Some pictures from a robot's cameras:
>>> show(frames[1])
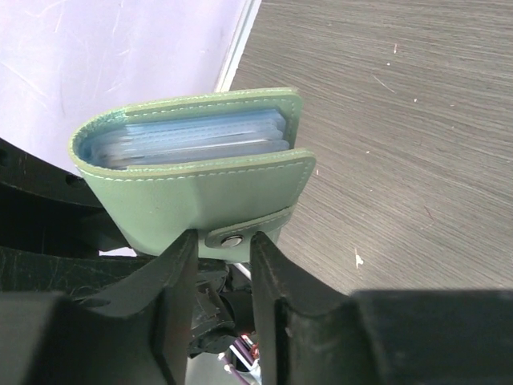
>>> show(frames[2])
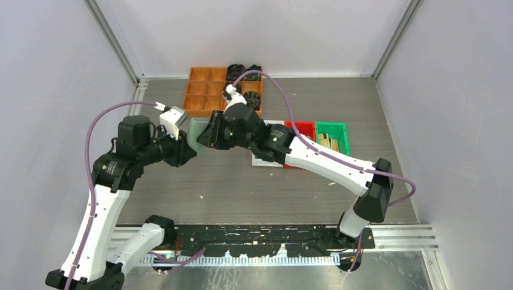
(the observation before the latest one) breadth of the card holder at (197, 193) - 7.4cm
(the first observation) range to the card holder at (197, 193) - 11.3cm
